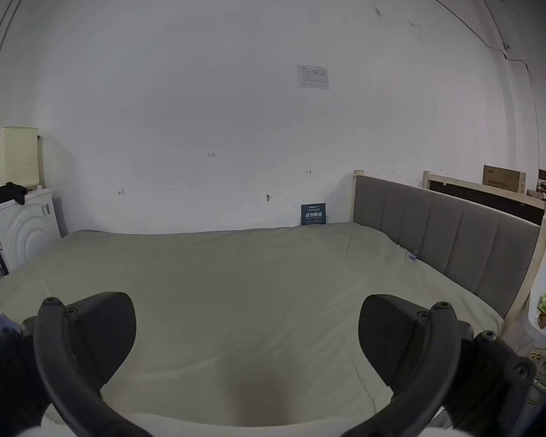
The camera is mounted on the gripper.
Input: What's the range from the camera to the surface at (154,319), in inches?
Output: 19.0 in
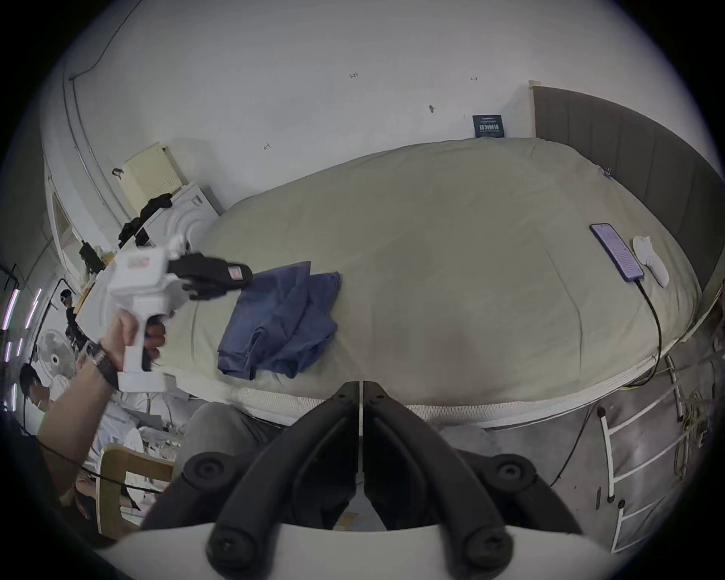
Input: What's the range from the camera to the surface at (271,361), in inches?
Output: 11.5 in
